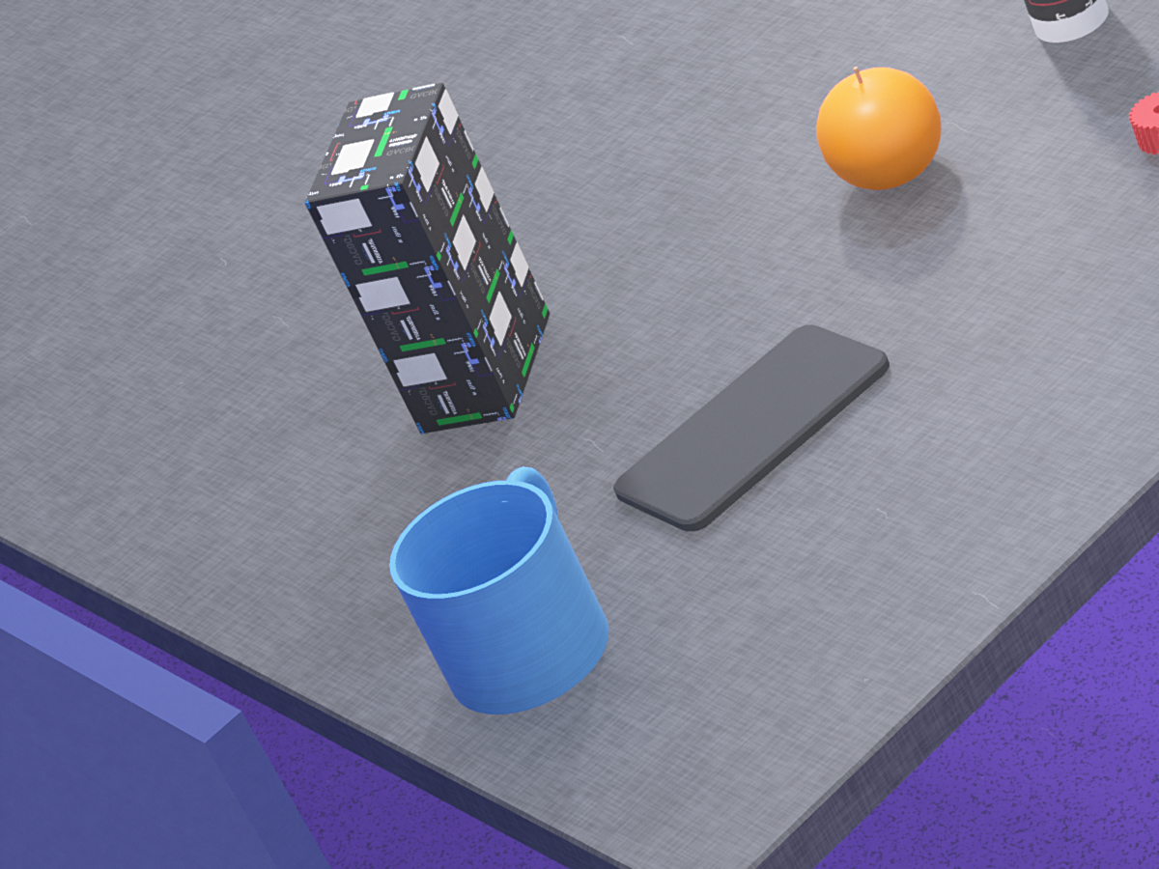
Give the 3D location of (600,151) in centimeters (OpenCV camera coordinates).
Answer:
(1.3, -17.4, 223.4)

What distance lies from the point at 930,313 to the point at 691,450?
0.153 m

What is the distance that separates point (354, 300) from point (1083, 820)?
819mm

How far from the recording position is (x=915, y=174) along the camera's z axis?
2061 mm

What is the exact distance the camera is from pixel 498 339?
2035mm

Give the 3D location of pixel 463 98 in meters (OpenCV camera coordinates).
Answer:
(-0.075, -0.216, 2.349)

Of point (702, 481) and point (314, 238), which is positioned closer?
point (702, 481)

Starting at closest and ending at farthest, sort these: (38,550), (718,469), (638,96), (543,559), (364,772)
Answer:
(543,559), (718,469), (38,550), (638,96), (364,772)

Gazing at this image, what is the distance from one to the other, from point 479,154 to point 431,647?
532 millimetres

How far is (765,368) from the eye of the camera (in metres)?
1.974

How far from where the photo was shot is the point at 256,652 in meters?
1.956

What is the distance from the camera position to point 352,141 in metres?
2.003

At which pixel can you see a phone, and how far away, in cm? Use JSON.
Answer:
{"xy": [750, 427], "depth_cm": 193.6}

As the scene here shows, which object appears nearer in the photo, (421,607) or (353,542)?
(421,607)

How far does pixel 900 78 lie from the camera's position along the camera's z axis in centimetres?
205.4

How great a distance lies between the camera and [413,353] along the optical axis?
202.4 centimetres

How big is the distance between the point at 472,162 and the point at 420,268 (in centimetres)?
8.8

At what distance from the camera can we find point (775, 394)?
1951mm
